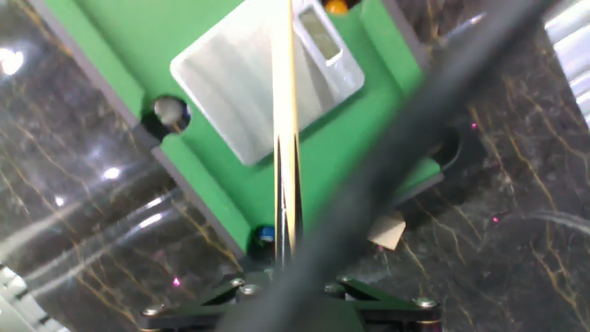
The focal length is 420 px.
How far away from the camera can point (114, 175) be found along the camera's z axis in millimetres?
437

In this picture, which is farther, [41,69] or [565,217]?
[565,217]

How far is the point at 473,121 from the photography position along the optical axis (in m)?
0.41

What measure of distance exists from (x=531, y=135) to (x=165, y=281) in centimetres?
41.9

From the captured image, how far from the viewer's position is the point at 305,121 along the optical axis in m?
0.35

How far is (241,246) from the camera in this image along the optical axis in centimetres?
38.0

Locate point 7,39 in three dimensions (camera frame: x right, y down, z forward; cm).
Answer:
(-27.7, -11.7, 39.8)

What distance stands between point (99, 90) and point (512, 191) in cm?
42.7

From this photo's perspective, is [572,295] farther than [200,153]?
Yes

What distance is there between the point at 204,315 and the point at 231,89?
0.814 feet

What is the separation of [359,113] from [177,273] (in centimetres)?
27.7

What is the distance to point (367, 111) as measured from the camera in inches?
13.96

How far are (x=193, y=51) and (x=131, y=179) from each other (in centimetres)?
17.5

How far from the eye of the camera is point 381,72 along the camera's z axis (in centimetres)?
34.4

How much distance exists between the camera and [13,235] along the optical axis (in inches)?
18.22

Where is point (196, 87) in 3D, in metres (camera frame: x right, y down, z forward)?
(-0.083, -0.061, 0.341)

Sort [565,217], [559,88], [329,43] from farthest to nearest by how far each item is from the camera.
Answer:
[565,217], [559,88], [329,43]

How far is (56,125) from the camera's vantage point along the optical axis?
423 mm

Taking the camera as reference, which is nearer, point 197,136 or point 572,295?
point 197,136

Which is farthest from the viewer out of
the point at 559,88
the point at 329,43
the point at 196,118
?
the point at 559,88

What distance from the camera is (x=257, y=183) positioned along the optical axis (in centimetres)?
37.6

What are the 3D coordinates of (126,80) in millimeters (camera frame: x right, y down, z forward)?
(-139, -66, 340)

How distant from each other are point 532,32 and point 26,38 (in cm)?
47.2
